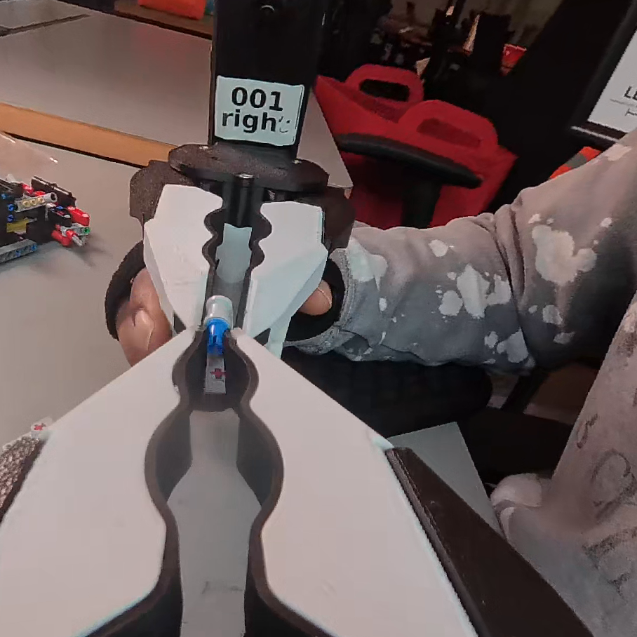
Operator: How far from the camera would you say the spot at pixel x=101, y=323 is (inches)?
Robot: Close to 14.8 in.
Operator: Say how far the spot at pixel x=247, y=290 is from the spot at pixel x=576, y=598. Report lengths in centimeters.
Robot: 20.3 cm
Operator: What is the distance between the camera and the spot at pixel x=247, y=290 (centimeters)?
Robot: Looks like 17.0 cm.
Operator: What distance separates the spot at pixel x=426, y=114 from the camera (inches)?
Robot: It's about 41.8 in away.
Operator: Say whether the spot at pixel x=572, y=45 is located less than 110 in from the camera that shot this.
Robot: Yes
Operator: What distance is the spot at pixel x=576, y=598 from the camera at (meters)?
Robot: The spot at pixel x=576, y=598 sits about 0.255 m away.
